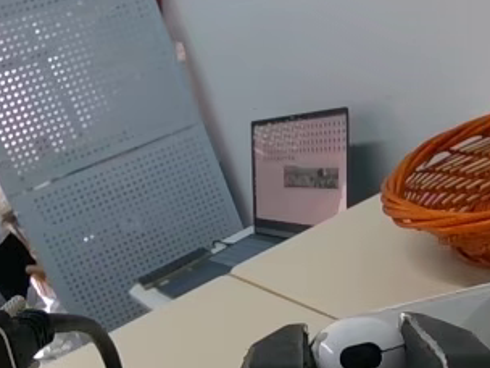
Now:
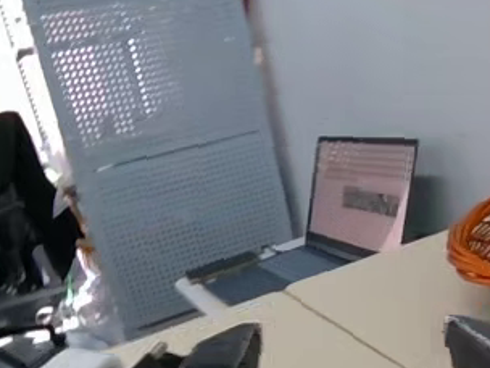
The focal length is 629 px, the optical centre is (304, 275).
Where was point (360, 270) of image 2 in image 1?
[304, 241]
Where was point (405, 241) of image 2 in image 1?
[348, 207]
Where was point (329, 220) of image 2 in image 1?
[274, 203]
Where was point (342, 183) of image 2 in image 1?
[281, 164]
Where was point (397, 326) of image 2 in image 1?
[343, 288]
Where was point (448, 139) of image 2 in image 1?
[377, 102]
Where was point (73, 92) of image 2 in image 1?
out of view
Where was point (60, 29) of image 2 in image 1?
out of view
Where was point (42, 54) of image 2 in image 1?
out of view
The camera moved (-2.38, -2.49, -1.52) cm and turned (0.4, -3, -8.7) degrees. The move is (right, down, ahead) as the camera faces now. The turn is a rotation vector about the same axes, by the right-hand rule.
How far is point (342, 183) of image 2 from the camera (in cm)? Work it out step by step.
In image 1: (281, 164)
Lens distortion: small
With the camera's turn undone = (281, 164) rotated by (-0.4, 3, 8.7) degrees = (331, 169)
Parallax in y = 169 - 183 = -14 px
Pixels from centre = 169 - 275 = -106 px
Depth = (focal length × move down - pixels from centre × move ahead) / parallax = (629 × (-2.49) - (-106) × (-1.52)) / (-14) = (-1566.21 - 161.12) / (-14) = -1727.33 / (-14) = 123.4 cm
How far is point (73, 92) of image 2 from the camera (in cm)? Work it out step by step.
In image 1: out of view, so can't triangulate
Depth ≈ 147.1 cm
